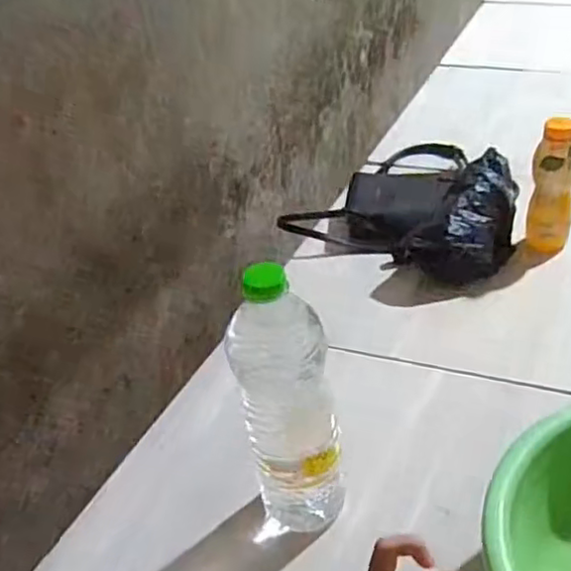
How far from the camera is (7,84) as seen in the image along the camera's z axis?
0.921 metres

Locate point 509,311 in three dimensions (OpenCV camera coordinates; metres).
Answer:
(0.292, 0.038, 0.831)

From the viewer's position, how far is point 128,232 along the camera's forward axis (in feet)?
3.791

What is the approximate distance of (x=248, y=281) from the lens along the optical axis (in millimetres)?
474

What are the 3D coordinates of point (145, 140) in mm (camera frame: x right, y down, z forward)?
(-230, -235, 1153)

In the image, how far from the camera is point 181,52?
1.218 metres

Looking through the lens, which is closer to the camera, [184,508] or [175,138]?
[184,508]

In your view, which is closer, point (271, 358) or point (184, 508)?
point (271, 358)

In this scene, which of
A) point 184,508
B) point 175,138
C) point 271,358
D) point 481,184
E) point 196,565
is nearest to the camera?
point 271,358

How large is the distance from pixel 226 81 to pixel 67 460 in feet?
2.613

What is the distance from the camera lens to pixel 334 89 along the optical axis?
1898 mm

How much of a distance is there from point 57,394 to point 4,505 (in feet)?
0.603

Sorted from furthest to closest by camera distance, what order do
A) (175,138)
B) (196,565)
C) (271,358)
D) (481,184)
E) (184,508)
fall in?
(175,138) → (481,184) → (184,508) → (196,565) → (271,358)

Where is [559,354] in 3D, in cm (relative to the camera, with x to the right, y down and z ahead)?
(33.9, 8.8, 77.8)

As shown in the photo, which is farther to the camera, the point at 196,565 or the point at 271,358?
the point at 196,565

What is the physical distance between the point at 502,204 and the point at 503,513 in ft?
1.690

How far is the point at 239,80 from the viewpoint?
4.704 ft

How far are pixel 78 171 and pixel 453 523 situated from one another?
76.8cm

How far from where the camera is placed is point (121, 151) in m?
1.111

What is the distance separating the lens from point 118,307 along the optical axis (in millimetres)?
1161

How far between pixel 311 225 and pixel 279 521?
23.23 inches

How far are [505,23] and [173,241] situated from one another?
3.492 feet

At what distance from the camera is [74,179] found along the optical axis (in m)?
1.041
